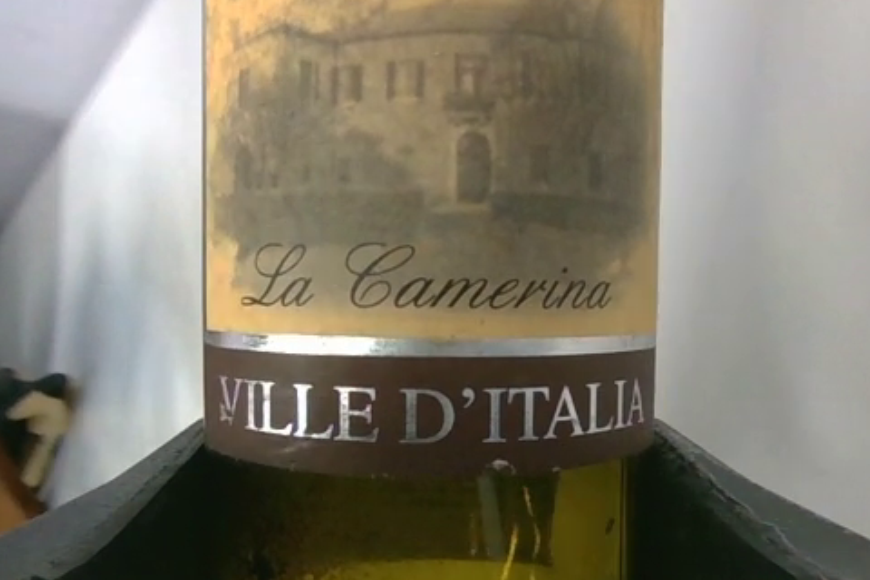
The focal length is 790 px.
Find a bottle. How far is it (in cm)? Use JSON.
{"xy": [432, 35], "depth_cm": 9.3}
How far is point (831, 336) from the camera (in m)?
0.179
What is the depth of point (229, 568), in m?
0.109
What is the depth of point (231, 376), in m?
0.104
